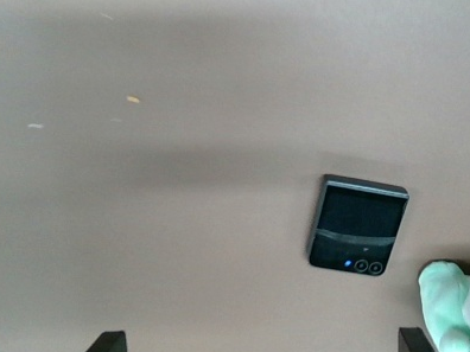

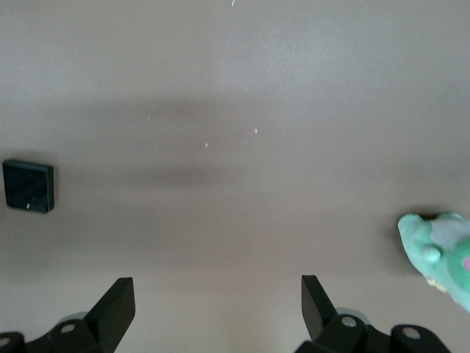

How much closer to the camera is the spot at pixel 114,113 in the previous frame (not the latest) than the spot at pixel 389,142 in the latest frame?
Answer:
2.7 in
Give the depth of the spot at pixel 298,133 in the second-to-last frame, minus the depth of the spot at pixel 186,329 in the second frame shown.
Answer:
-7.9 in
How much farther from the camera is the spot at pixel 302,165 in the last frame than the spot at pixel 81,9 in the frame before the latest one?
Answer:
4.3 in
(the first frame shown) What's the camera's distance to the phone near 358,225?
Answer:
roughly 15.1 in
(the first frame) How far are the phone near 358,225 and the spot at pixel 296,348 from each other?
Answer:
roughly 5.9 in
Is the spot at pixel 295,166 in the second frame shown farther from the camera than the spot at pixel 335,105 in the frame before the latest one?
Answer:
yes
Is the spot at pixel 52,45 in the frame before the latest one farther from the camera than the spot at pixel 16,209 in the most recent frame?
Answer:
no
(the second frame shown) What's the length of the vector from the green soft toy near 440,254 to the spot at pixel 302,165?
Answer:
roughly 9.1 in
